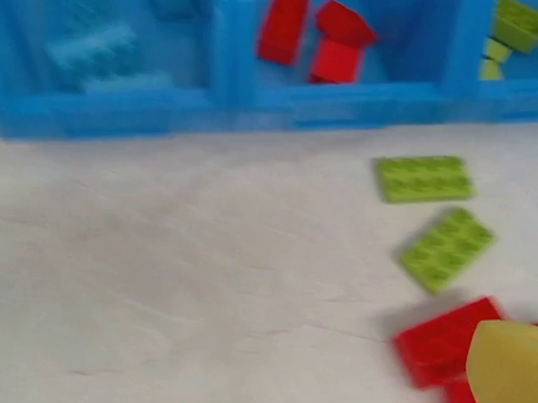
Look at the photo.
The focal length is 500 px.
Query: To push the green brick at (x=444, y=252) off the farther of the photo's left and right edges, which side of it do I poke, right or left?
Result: right
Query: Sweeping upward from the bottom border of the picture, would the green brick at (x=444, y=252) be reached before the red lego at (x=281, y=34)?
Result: yes
